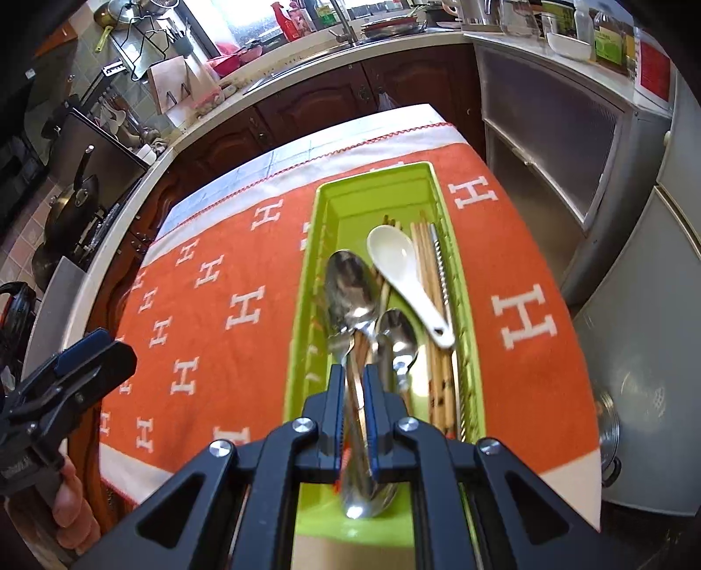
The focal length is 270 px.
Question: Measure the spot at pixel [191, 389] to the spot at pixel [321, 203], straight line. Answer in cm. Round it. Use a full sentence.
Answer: The straight-line distance between the spot at pixel [191, 389] and the spot at pixel [321, 203] is 24 cm.

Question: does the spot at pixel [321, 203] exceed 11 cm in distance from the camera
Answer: Yes

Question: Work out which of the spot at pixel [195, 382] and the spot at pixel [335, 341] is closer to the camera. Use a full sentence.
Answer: In the comparison between the spot at pixel [195, 382] and the spot at pixel [335, 341], the closer to the camera is the spot at pixel [335, 341].

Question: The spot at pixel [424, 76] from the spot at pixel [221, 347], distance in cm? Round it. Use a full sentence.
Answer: The distance separating the spot at pixel [424, 76] and the spot at pixel [221, 347] is roughly 92 cm.

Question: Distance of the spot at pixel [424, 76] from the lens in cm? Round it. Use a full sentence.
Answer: The depth at the spot at pixel [424, 76] is 61 cm.

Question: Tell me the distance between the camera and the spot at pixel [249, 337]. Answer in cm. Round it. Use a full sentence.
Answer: The camera sees the spot at pixel [249, 337] at a depth of 26 cm.

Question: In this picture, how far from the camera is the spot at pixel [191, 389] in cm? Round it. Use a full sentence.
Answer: Along the camera's viewing axis, the spot at pixel [191, 389] is 25 cm out.

